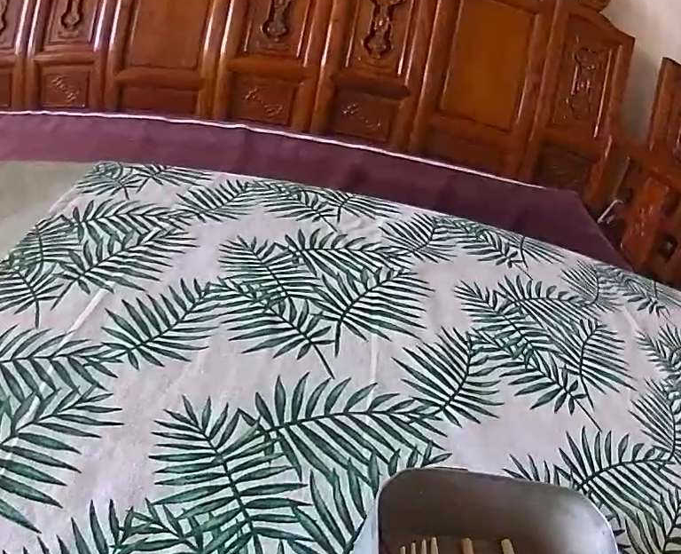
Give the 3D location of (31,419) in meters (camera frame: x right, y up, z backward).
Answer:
(-0.175, -0.072, -0.266)

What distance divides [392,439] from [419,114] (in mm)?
1011

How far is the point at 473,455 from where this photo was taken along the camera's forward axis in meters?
0.32

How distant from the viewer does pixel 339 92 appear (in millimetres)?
1183

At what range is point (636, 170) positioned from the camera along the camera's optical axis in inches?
41.55

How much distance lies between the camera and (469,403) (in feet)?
1.16

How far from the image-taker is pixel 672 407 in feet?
1.37

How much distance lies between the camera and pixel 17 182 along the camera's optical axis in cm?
52.3

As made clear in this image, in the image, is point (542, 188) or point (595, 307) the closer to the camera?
point (595, 307)

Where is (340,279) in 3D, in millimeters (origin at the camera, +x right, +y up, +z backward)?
(0, -2, -454)

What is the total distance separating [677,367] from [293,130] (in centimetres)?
92.3

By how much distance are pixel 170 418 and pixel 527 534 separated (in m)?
0.21

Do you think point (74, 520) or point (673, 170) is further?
point (673, 170)

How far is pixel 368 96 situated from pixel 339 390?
0.97 m

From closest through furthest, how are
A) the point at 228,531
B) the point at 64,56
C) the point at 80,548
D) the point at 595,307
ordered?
1. the point at 80,548
2. the point at 228,531
3. the point at 595,307
4. the point at 64,56

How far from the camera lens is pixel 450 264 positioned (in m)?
0.52

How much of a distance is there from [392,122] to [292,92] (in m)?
0.23

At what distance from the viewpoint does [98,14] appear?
1108mm

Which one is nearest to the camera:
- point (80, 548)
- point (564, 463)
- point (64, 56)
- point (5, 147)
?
point (80, 548)

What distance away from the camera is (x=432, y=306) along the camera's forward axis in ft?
1.48

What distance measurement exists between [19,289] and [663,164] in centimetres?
110.4

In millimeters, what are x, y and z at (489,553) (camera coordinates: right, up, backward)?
(81, -138, -248)

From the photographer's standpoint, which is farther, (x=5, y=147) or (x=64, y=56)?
(x=64, y=56)
